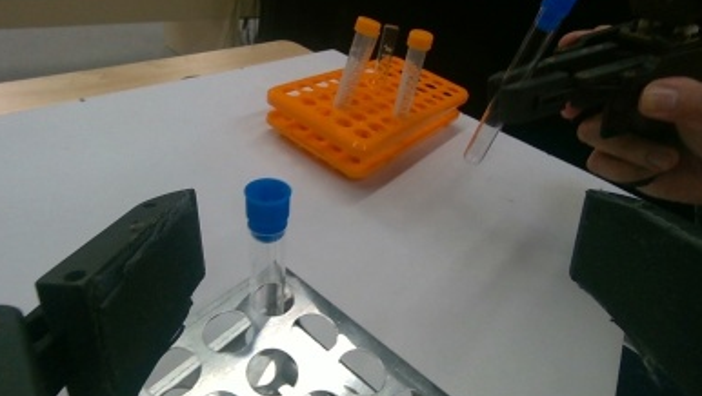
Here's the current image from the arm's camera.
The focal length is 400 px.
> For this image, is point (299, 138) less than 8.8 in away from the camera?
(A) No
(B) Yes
A
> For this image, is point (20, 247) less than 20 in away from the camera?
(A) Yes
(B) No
A
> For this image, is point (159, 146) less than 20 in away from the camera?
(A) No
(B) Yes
B
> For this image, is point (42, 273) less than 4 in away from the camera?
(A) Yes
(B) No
B
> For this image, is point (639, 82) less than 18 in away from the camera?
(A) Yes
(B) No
A
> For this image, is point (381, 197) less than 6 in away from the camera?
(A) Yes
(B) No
B
